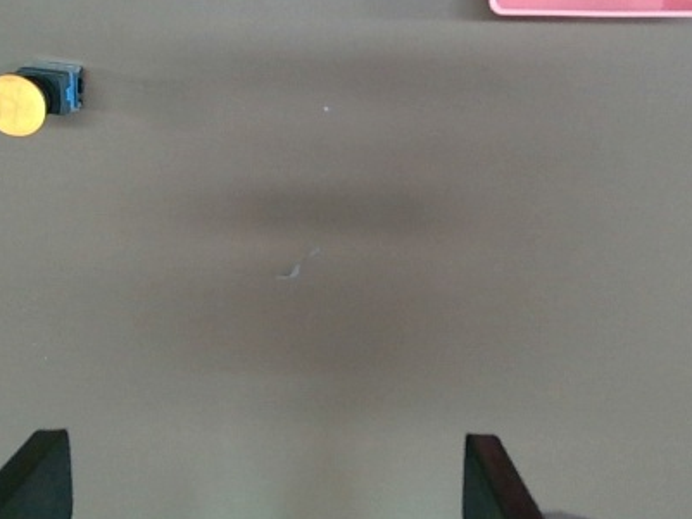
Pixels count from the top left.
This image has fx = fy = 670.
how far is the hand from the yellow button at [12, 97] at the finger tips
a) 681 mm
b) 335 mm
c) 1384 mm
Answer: b)
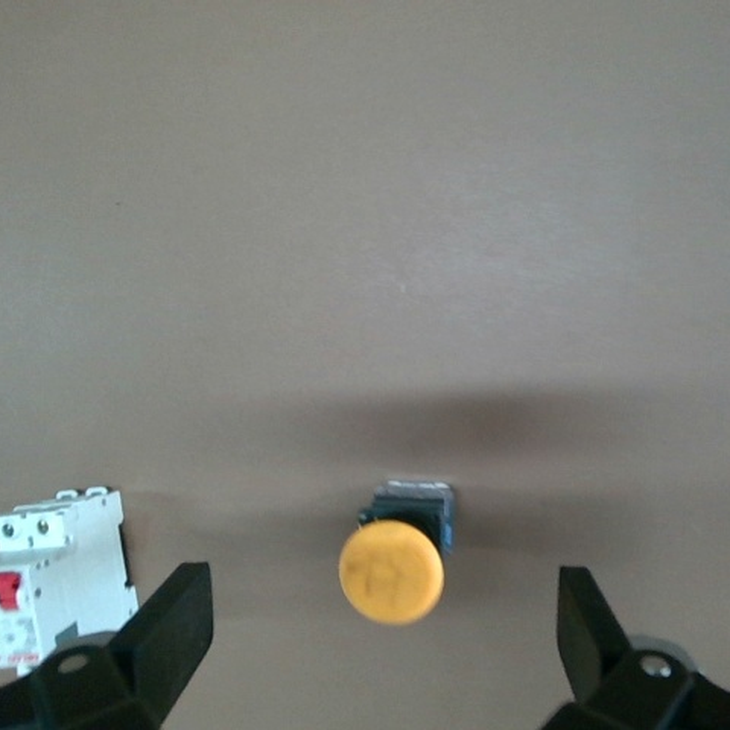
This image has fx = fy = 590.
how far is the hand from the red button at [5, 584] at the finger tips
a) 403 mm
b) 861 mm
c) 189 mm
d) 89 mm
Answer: c)
